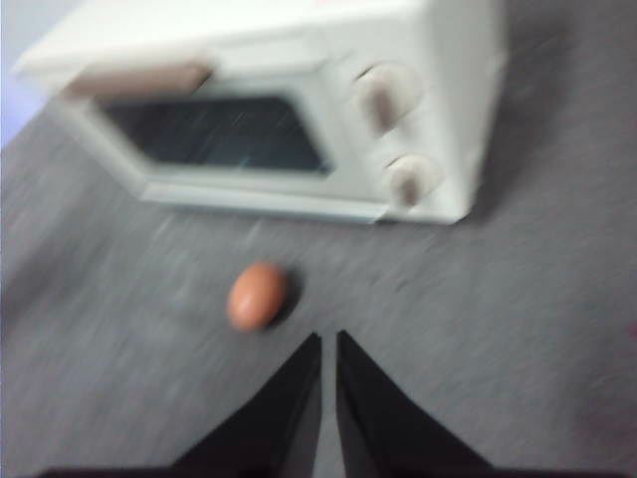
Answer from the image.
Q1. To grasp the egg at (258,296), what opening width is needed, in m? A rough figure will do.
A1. 0.04 m

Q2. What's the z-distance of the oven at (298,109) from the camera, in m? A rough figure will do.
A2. 0.31 m

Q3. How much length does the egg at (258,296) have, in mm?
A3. 62 mm

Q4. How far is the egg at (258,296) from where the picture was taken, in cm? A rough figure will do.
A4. 36 cm

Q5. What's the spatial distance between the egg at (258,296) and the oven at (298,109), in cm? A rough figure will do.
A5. 15 cm

